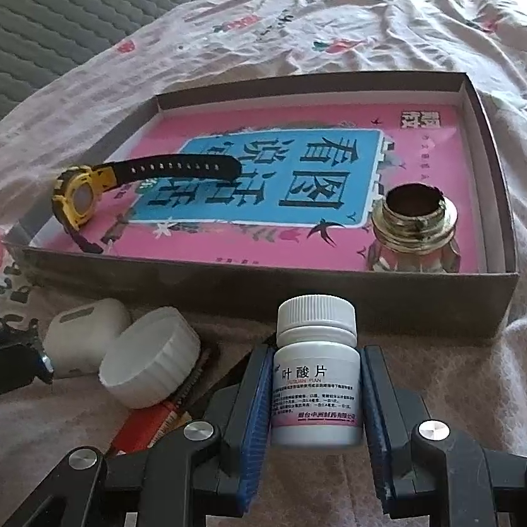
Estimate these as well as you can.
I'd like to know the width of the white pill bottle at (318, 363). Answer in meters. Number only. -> 0.025
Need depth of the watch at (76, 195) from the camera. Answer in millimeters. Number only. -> 232
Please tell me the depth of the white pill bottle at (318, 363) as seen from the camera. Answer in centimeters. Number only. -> 10.5
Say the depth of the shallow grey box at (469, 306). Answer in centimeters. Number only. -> 14.0
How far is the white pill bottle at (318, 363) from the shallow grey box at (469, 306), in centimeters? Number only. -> 6.8
